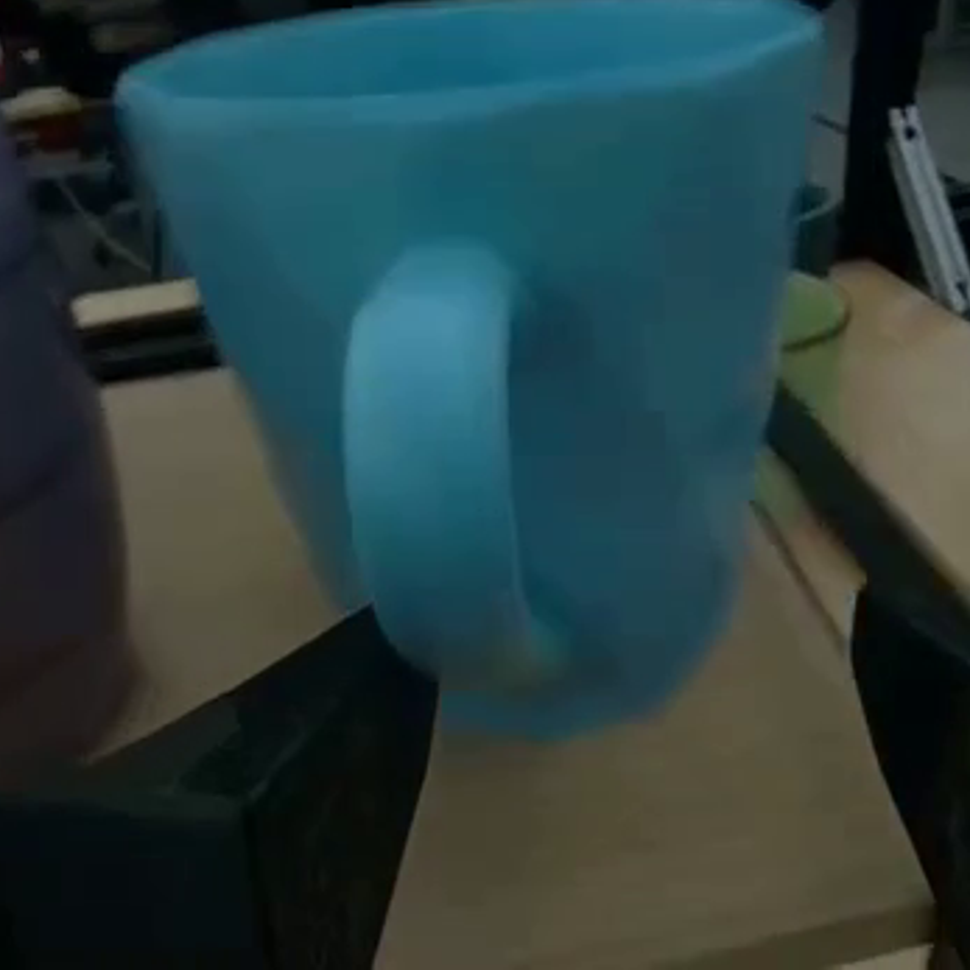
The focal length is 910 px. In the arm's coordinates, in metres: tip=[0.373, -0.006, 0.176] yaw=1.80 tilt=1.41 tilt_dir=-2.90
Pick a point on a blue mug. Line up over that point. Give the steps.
Blue mug: at (473, 183)
Going straight down, the gripper lands at: (666, 633)
Error right in the picture ≈ -0.014 m
Error up in the picture ≈ -0.006 m, ignoring height (the point only appears above the landing spot because of the viewpoint)
Picture right, in the arm's axes = (cos(yaw), sin(yaw)) = (cos(1.80), sin(1.80)) = (-0.227, 0.974)
Picture up, in the arm's axes = (-sin(yaw), cos(yaw)) = (-0.974, -0.227)
Move = error right × picture right + error up × picture up = -0.014 × (-0.227, 0.974) + (-0.006) × (-0.974, -0.227) = (0.009, -0.012) m
Target = tip + move = (0.373, -0.006) + (0.009, -0.012) = (0.382, -0.018) m
Distance to move = √(0.009² + (-0.012)²) = 0.015 m
Already lined up (within 0.02 m)? 0.015 < 0.02, so yes
